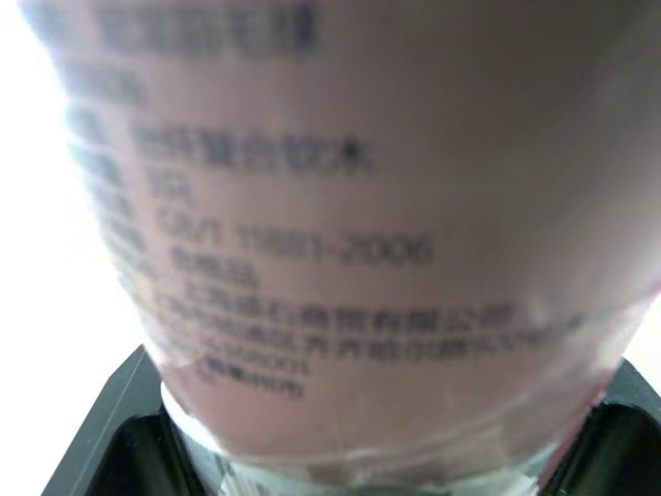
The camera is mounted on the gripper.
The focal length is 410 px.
**How far would I have to move to get from pixel (235, 164) to pixel (280, 345) in a straight line (cm)? Return JSON.**
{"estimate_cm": 2.6}

**Estimate the true distance between pixel (477, 152) and pixel (436, 321). Use cm. Return JSON.**
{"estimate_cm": 2.3}

**Give me the depth of pixel (279, 176). Use cm. Return JSON.**
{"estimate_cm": 4.7}

**How distant is pixel (279, 176) from pixel (293, 124) (cm)? Return JSON.**
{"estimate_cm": 0.6}

**From the camera, how far is pixel (235, 164) (cm)? Return JSON.**
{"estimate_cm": 4.8}

